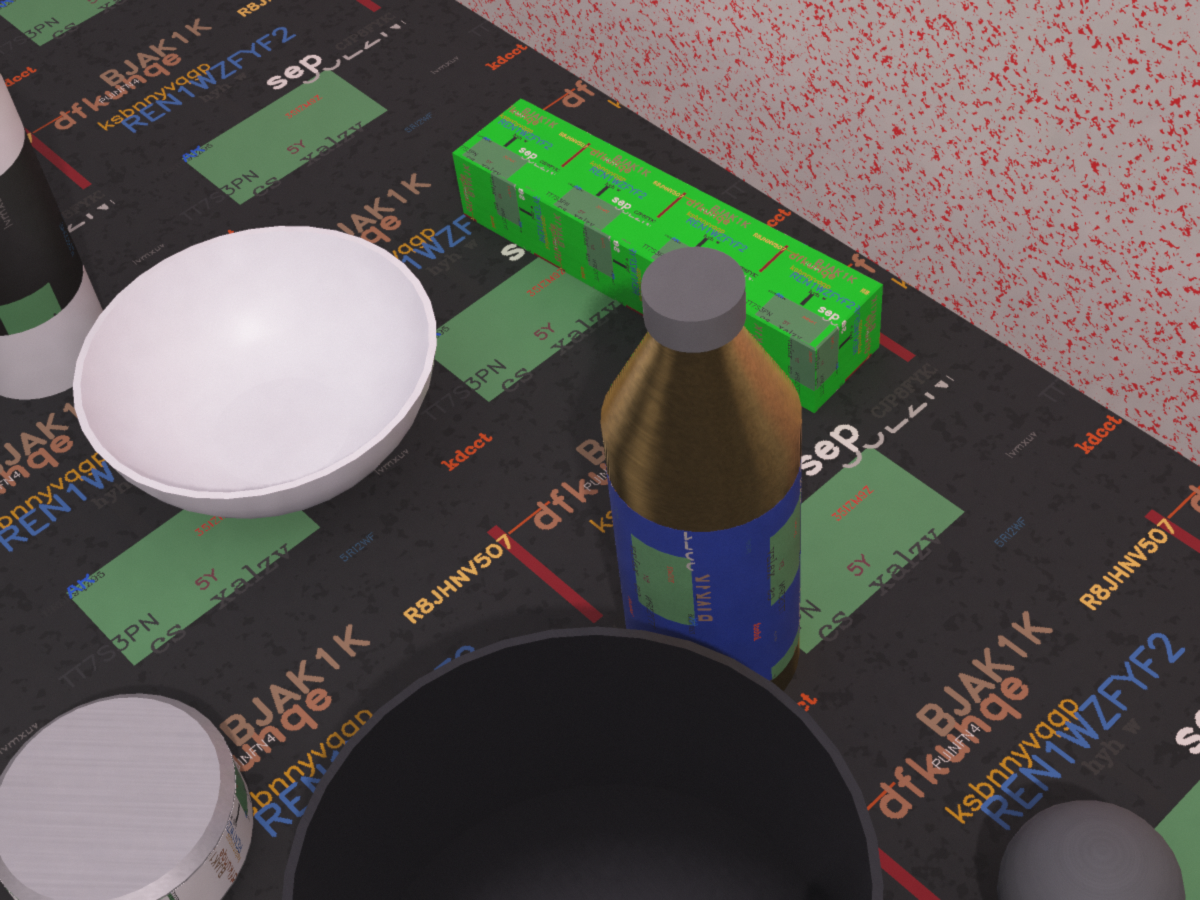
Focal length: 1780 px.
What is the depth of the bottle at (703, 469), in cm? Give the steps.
Real size ≈ 6.1 cm
Endpoints: (606, 469), (801, 469)
Apparent size = 801 − 606 = 195 px
Depth = focal length × real size ÷ apparent size = 1780 × 6.1 ÷ 195 = 55.7 cm
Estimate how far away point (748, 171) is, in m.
1.03
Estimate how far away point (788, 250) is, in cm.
73.1
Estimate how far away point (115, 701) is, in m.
0.62
